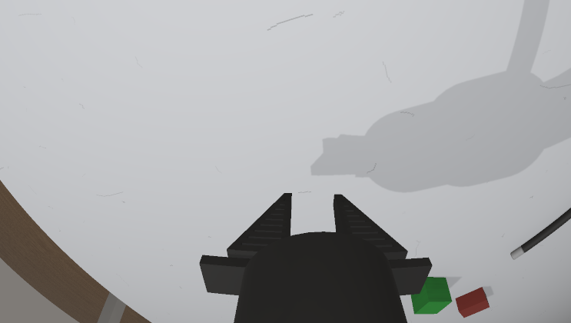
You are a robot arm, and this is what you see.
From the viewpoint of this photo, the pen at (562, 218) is 0.196 meters away.
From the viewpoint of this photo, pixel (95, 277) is 0.343 meters away.
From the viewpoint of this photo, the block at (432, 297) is 0.244 meters away.
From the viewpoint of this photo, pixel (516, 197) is 0.190 meters away.
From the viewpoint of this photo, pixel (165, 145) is 0.187 meters away.
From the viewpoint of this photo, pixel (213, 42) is 0.143 meters away.
